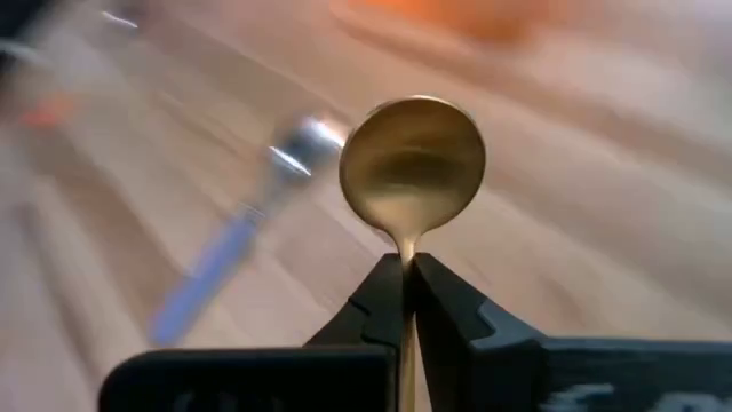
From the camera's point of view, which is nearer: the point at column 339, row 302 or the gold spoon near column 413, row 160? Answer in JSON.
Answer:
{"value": "gold spoon near column 413, row 160"}
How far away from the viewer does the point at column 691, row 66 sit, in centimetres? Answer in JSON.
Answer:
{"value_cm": 15.7}
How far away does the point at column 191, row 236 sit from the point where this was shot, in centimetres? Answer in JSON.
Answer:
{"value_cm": 23.1}
